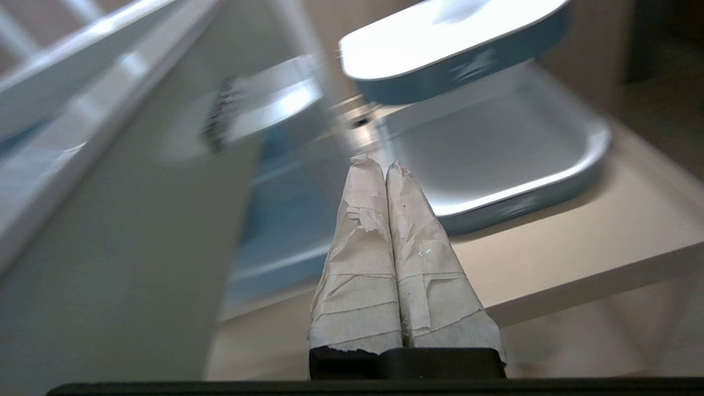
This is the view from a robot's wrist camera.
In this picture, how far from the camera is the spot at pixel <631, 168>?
The spot at pixel <631, 168> sits about 55.8 cm away.
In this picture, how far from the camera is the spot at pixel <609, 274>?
The spot at pixel <609, 274> sits about 47.9 cm away.
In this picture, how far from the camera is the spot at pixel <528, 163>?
The spot at pixel <528, 163> sits about 65.7 cm away.
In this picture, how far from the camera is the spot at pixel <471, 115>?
The spot at pixel <471, 115> sits about 80.2 cm away.
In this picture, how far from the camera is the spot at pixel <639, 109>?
The spot at pixel <639, 109> sits about 185.8 cm away.
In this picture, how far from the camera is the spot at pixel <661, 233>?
The spot at pixel <661, 233> sits about 47.8 cm away.
